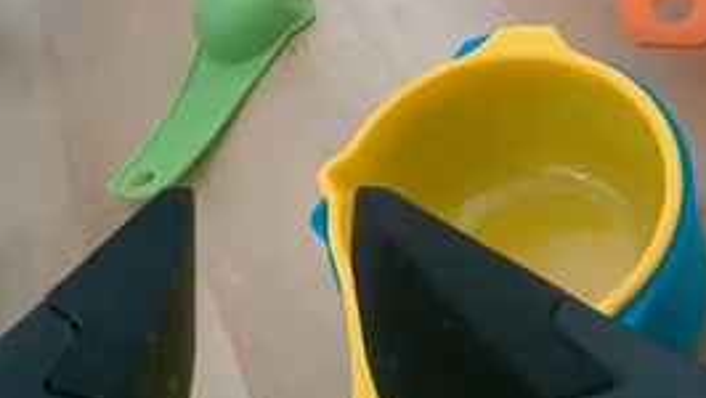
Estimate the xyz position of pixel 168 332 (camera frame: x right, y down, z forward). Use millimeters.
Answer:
(-16, 11, 74)

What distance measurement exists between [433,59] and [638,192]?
4.24 inches

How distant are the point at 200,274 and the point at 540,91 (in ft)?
0.467

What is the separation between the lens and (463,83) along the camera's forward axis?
225 millimetres

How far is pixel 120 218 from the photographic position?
0.341m

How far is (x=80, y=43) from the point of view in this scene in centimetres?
42.5

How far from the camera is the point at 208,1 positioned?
35.9 cm

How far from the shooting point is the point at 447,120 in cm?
23.2

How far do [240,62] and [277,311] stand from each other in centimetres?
11.9

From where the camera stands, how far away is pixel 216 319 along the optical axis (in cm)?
29.4

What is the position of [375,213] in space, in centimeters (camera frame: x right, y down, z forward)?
(0.2, 0.1, 10.3)

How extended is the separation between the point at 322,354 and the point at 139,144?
0.139 m

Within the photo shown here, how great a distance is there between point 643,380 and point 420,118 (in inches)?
6.46

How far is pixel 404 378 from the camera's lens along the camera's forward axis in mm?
95

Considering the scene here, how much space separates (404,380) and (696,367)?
0.103ft

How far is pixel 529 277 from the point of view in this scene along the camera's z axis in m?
0.086

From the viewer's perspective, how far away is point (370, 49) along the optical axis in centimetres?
33.2

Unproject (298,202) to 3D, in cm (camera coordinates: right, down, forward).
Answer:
(-2.0, 0.1, 30.6)
